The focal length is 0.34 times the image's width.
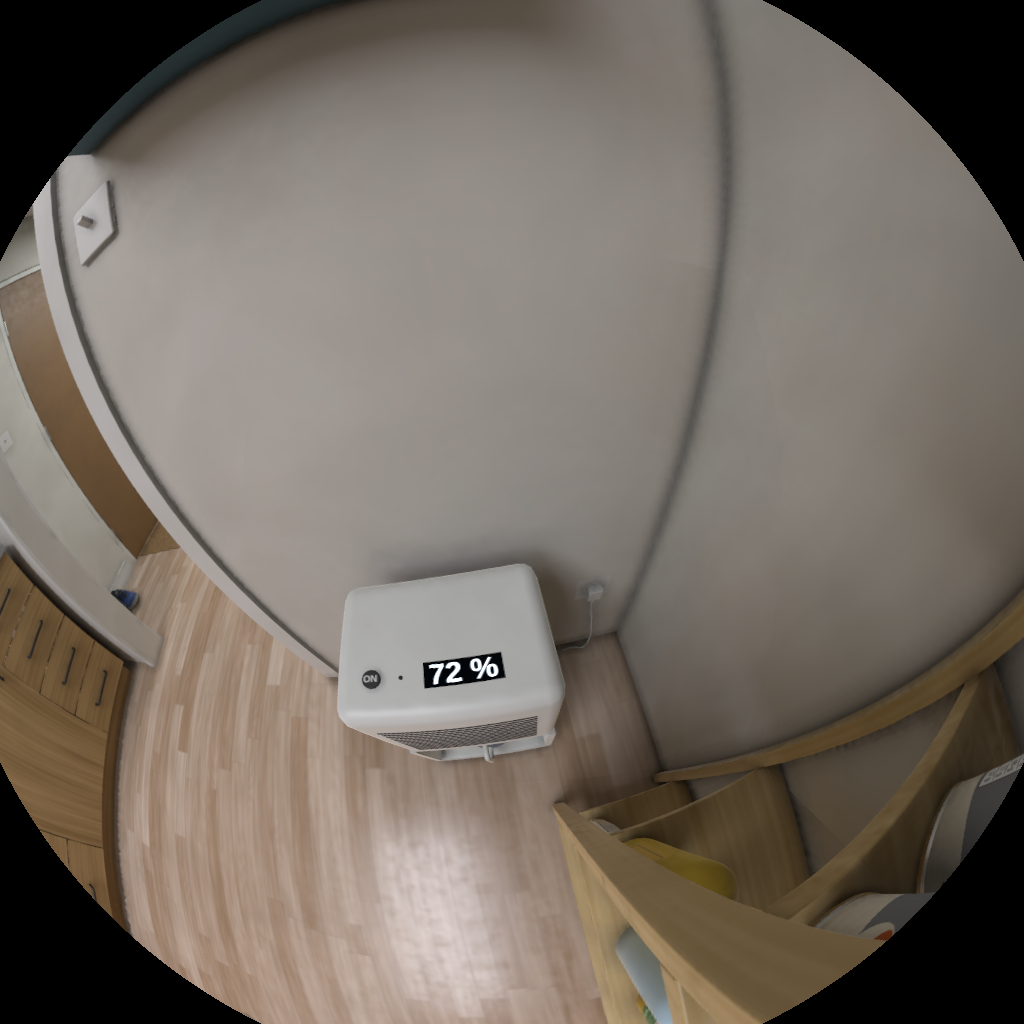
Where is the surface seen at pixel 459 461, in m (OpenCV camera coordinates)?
(-0.070, -0.067, 0.452)

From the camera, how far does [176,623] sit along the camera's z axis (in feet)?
3.21

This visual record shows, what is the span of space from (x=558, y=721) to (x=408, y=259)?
0.99 metres

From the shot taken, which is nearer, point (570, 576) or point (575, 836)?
point (575, 836)

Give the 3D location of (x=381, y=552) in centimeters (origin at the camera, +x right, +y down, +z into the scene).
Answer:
(-22.1, 6.8, 55.0)

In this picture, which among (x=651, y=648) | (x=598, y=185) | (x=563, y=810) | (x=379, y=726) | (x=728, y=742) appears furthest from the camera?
(x=651, y=648)

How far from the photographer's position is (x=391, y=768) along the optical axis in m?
0.70

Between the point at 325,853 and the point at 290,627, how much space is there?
668 millimetres

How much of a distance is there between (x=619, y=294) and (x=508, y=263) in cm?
13.1

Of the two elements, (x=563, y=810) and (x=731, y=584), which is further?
(x=563, y=810)

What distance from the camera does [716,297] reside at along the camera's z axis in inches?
12.88

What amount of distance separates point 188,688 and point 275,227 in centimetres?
153.0

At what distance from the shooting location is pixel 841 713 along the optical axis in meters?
0.20

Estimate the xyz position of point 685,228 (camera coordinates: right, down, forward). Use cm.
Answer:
(19.9, -32.5, 26.3)

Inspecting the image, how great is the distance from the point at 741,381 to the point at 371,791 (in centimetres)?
116.5

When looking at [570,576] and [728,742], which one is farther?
[570,576]

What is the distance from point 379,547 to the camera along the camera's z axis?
0.54 meters

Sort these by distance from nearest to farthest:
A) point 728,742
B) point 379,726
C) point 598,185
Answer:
1. point 598,185
2. point 379,726
3. point 728,742

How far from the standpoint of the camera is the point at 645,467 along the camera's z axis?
1.700ft

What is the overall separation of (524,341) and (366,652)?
432mm

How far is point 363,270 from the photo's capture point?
10.29 inches

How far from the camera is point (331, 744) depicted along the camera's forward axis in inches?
29.04

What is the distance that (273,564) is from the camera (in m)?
0.52
